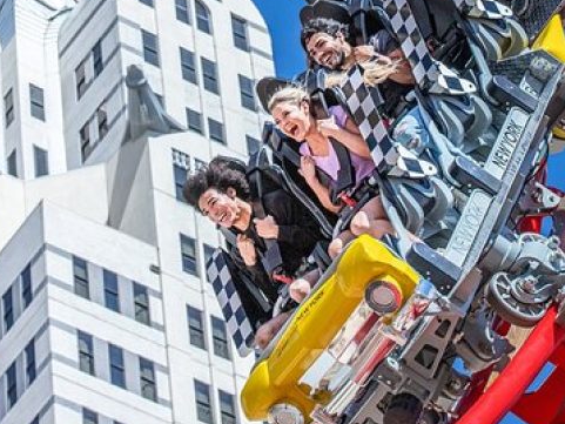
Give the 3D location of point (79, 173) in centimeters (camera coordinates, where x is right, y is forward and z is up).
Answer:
(-480, 7175, 92)

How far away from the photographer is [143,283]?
218 ft

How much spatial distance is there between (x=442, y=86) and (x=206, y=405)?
42.7 meters

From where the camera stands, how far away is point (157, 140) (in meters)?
69.4

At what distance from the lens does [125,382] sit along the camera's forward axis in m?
63.5

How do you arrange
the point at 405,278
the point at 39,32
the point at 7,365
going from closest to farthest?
the point at 405,278
the point at 7,365
the point at 39,32

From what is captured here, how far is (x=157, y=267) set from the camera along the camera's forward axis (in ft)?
219

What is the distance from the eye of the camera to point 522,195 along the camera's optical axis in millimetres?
22093

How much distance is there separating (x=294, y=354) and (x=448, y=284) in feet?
4.12

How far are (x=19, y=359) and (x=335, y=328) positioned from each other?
43.6m

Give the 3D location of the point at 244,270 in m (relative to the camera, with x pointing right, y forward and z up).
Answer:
(-0.29, 23.79, -0.46)

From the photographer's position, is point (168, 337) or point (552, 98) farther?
point (168, 337)

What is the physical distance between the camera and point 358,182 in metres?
22.7

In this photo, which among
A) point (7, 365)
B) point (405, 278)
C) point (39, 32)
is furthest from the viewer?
point (39, 32)

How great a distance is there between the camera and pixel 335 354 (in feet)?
69.7

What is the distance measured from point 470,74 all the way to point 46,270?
42.4 meters

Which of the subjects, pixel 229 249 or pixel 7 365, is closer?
pixel 229 249

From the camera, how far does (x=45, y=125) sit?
75.8 m

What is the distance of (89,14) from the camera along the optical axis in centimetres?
7587

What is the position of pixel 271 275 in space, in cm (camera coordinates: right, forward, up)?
(-8, 2351, -49)

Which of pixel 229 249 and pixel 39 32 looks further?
pixel 39 32

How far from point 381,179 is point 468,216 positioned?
87 cm

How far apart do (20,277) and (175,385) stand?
14.2ft
